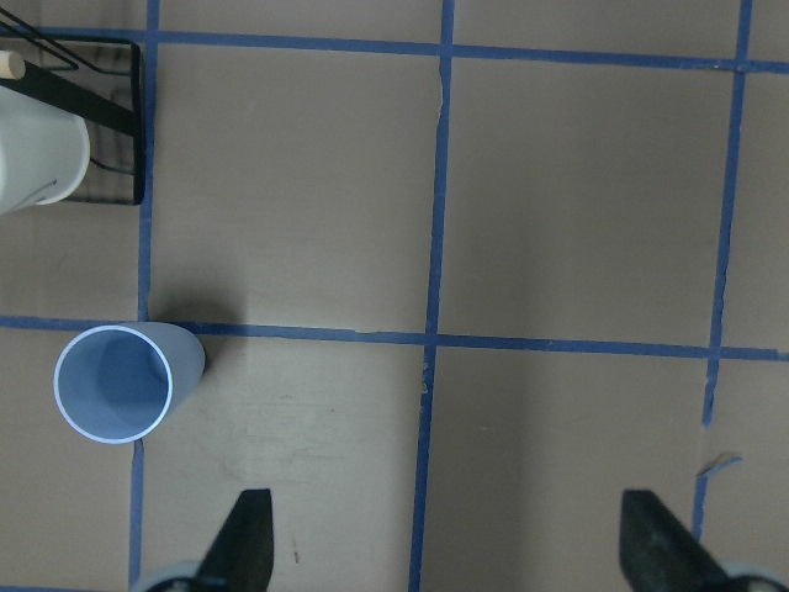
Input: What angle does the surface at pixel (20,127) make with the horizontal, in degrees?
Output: 84°
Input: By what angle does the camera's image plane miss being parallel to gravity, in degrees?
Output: 87°
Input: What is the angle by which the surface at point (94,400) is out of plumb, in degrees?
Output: 6°
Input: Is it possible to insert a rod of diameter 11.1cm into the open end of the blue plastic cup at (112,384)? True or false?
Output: false
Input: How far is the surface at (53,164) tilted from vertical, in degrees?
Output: 2°
